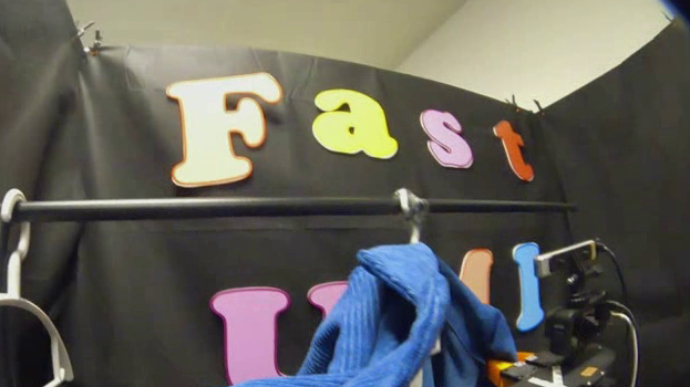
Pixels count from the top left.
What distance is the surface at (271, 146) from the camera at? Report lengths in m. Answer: 0.774 metres
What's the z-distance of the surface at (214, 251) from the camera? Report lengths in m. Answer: 0.631 metres
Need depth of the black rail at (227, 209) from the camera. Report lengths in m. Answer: 0.256 metres
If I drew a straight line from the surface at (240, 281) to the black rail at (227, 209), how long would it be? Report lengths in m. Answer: 0.427 metres
